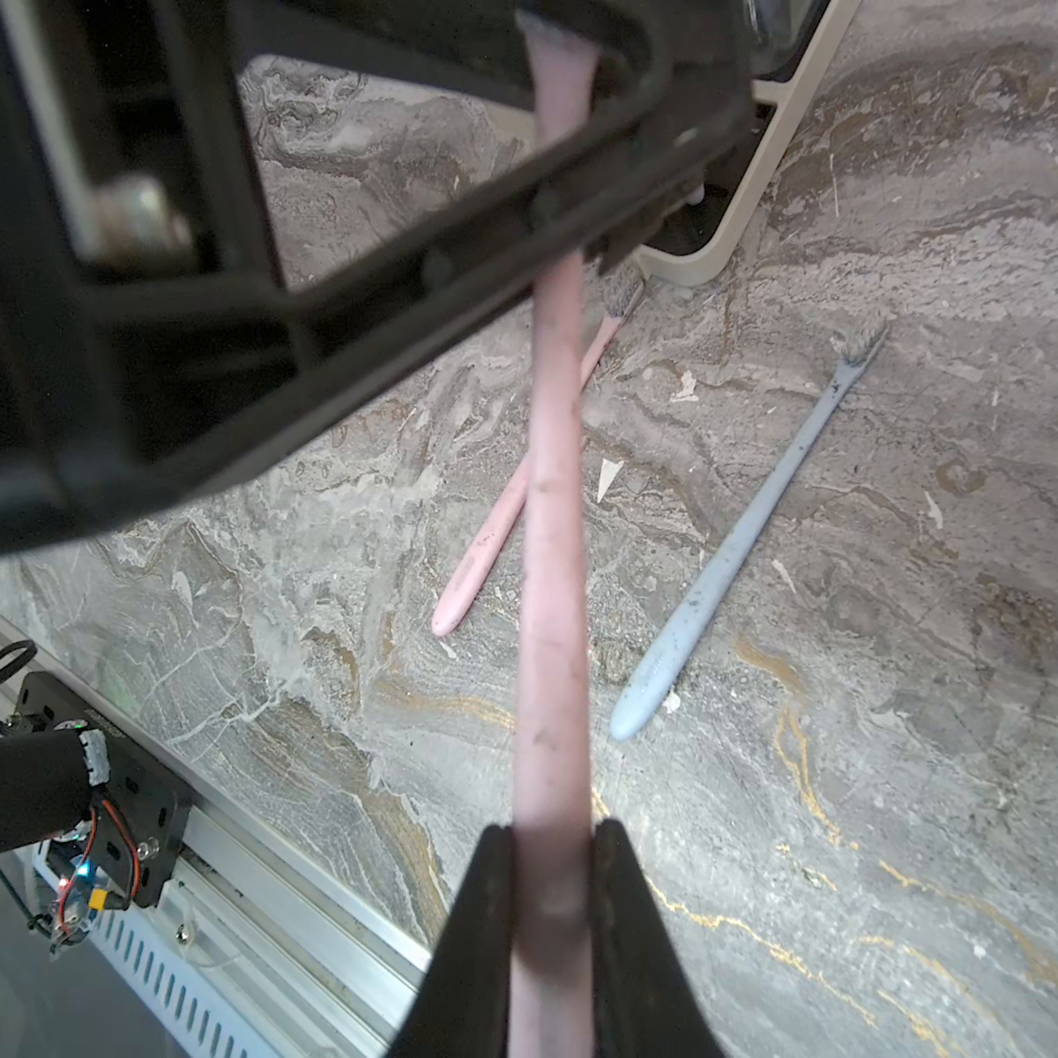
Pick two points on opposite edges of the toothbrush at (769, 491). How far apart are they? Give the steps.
Actual size ~ 18.0 cm
Opposite edges: (615, 739), (871, 328)
Size in the image = sqrt((871 - 615)**2 + (739 - 328)**2) = 484 px
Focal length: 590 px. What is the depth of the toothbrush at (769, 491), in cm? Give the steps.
Distance = focal length * actual size / size in the image = 590 * 18.0 / 484 = 21.9 cm
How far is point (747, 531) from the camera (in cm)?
23.7
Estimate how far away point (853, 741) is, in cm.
21.7
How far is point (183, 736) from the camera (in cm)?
37.7
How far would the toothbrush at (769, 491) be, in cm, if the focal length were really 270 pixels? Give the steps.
Distance = focal length * actual size / size in the image = 270 * 18.0 / 484 = 10.0 cm
